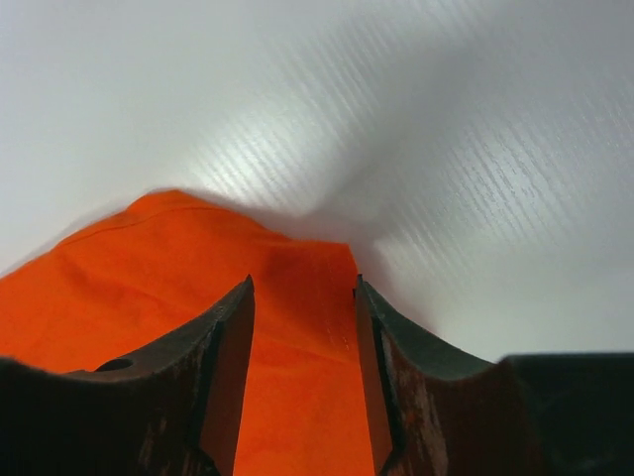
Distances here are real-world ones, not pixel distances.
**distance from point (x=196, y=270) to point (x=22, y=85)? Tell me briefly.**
Roughly 11.3cm in a straight line.

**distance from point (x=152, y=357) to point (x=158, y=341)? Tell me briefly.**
Roughly 1.2cm in a straight line.

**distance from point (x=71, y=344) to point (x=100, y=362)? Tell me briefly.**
Roughly 2.0cm in a straight line.

